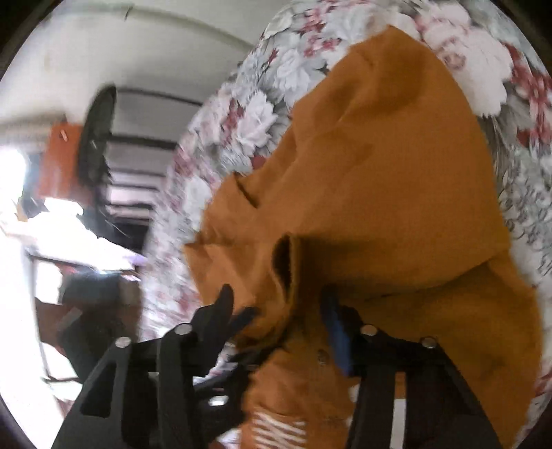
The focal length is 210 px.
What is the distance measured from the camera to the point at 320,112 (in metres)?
0.13

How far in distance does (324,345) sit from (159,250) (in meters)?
0.48

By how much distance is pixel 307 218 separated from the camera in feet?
0.47

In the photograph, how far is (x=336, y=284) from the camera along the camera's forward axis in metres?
0.13

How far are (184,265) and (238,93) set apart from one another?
12.46 inches

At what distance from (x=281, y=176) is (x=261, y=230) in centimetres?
5.2

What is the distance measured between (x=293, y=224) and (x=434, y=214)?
0.10m

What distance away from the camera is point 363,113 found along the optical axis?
10.5cm

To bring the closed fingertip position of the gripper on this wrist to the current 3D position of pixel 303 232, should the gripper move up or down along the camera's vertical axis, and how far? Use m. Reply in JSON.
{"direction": "up", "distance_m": 0.038}

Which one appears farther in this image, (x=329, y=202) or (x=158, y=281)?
(x=158, y=281)

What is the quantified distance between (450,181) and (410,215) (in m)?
0.03

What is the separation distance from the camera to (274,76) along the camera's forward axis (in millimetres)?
168

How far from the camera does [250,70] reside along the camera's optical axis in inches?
8.26

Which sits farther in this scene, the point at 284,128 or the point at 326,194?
the point at 284,128

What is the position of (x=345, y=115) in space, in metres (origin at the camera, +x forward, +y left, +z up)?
(0.113, -0.043, 0.075)

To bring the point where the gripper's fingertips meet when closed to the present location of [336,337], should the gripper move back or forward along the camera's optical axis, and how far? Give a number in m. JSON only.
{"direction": "back", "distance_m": 0.046}

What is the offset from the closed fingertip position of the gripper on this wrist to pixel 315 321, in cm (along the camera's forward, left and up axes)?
(2.1, -2.7, -2.9)

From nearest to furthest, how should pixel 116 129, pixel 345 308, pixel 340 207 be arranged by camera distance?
pixel 345 308 < pixel 340 207 < pixel 116 129

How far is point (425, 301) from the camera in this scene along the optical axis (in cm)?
9.0

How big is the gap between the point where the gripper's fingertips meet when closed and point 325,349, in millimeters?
63

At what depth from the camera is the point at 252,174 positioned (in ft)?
0.70

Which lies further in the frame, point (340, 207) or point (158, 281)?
point (158, 281)

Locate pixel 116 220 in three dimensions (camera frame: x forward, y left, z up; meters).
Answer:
(1.003, 0.964, 0.087)

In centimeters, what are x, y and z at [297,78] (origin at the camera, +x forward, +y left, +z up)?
(15.0, -1.8, 13.6)

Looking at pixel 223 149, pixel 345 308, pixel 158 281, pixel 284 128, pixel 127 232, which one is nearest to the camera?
pixel 345 308

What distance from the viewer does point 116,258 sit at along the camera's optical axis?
1258mm

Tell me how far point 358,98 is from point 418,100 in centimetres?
3.7
